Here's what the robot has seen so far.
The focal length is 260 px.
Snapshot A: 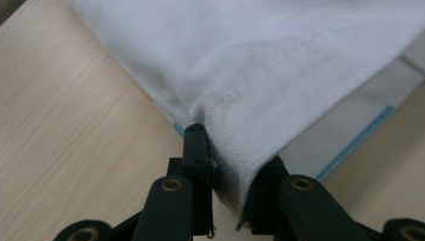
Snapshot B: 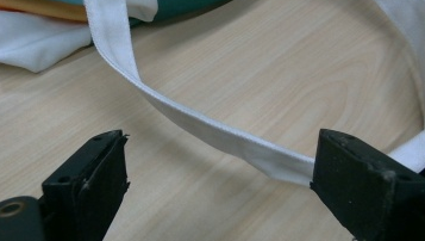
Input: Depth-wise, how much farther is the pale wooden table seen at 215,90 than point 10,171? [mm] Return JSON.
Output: {"value_mm": 42}
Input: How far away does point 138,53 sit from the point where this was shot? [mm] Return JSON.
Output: {"value_mm": 194}
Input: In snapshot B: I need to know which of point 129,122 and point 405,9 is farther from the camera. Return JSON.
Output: {"value": "point 405,9"}
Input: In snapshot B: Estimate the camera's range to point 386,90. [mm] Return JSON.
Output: {"value_mm": 193}
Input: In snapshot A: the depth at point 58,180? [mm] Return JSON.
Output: {"value_mm": 175}
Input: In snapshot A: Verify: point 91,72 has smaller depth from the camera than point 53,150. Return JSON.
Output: {"value": false}
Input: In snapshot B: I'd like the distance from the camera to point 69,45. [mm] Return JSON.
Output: {"value_mm": 185}
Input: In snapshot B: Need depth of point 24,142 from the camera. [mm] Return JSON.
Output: {"value_mm": 148}
